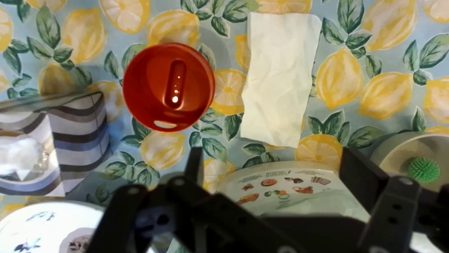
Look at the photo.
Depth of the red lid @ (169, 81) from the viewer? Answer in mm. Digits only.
395
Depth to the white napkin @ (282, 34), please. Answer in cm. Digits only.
36
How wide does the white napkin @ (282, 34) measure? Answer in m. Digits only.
0.10
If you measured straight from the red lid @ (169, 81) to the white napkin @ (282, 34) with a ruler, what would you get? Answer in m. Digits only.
0.18
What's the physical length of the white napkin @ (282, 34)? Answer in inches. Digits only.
8
